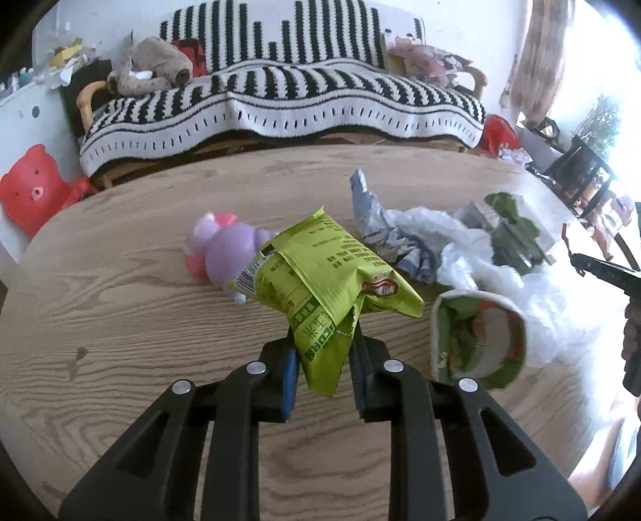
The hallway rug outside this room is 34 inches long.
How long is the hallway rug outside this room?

The hallway rug is 34 inches long.

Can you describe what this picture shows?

A black two-jawed gripper holds a bright green snack packet over a wooden table with a pink and purple toy, crumpled wrappers and a tipped-over cup, with a black-and-white covered sofa behind.

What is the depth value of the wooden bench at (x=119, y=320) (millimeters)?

162

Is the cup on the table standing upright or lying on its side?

The cup is lying on its side.

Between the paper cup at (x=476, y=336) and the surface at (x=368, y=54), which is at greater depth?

surface at (x=368, y=54)

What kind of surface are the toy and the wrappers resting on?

They are resting on a light wooden tabletop with visible grain.

